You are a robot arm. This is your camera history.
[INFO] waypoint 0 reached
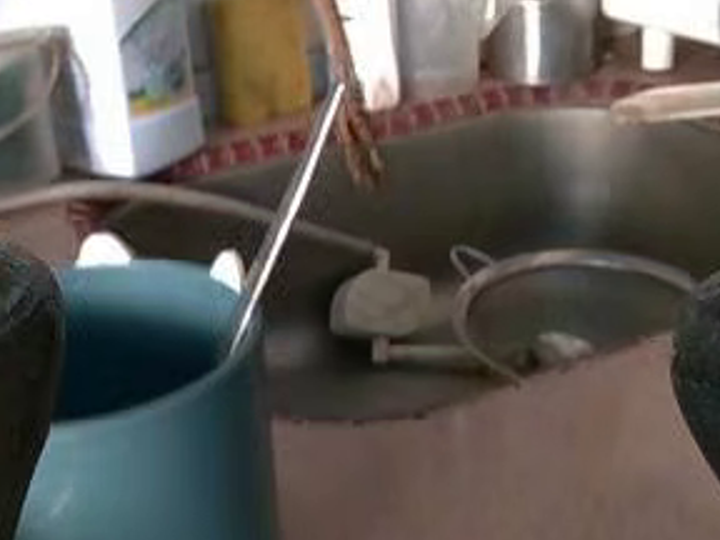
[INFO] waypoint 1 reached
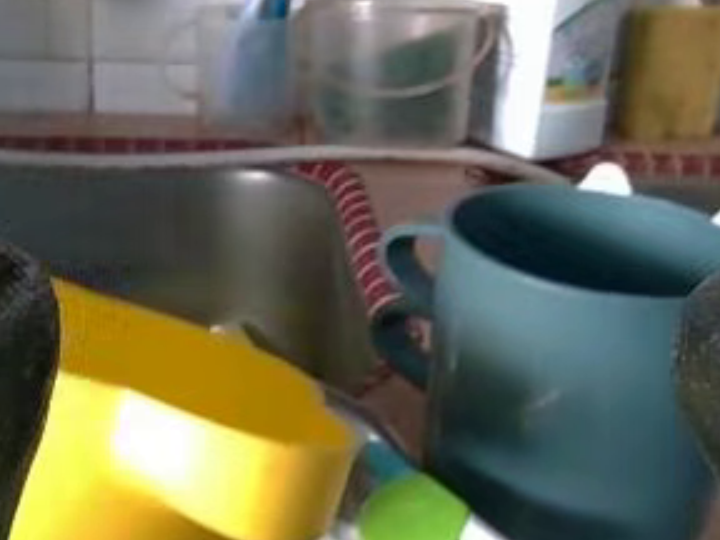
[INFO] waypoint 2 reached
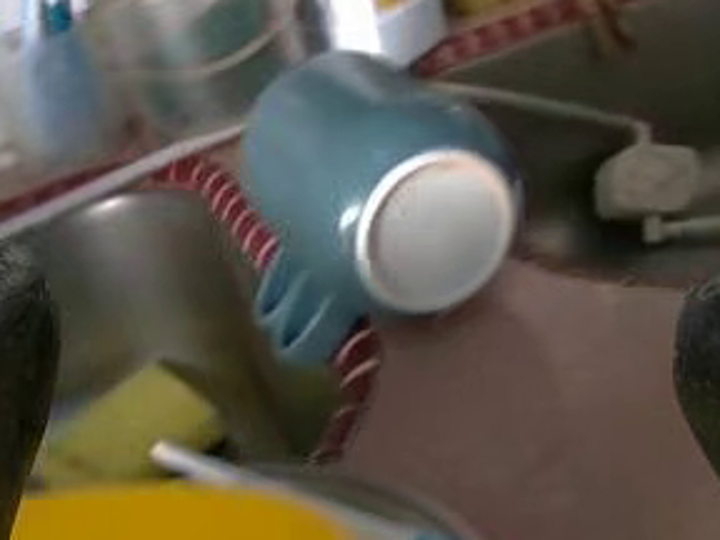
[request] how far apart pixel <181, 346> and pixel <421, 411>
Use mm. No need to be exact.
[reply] 305
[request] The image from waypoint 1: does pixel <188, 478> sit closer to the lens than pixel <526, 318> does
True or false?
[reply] true
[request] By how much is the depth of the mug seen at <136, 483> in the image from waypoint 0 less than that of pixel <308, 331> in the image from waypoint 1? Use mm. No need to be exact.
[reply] 413
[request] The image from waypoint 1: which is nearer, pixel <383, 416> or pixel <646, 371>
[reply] pixel <646, 371>
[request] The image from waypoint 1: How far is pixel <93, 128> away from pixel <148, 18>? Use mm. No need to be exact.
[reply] 87
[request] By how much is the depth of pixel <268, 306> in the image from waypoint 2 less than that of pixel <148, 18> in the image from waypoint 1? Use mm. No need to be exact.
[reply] 290
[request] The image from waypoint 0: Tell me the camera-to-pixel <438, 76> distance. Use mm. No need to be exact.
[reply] 724
